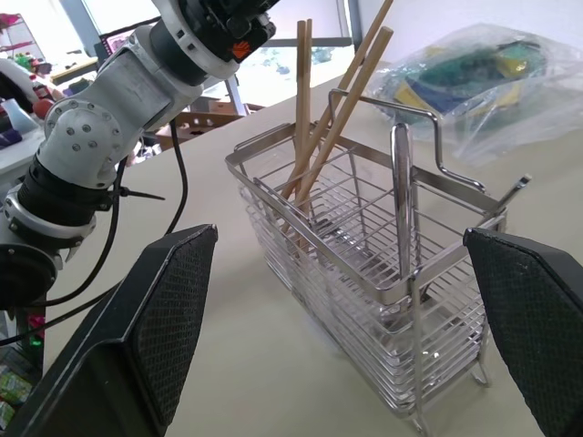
Measured from the camera, is point (168, 77) farther than point (563, 378)? -> Yes.
How far does point (318, 331) lie from the point of view of this shot? (Unit: cm) Roughly is fine. -> 31 cm.
what is distance between point (563, 378) and point (318, 331)
(Unit: cm) Roughly is fine. -> 26 cm.
Farther one, point (417, 366) or point (19, 194)? -> Point (19, 194).
Estimate depth: point (496, 93). (Unit: cm) Roughly is fine. -> 48 cm.
If I'm looking through this camera, how far away is point (175, 78)? (Unit: cm) Roughly is fine. -> 24 cm.
How far is point (496, 93) to point (19, 194)? (Unit: cm) Roughly is fine. -> 55 cm.
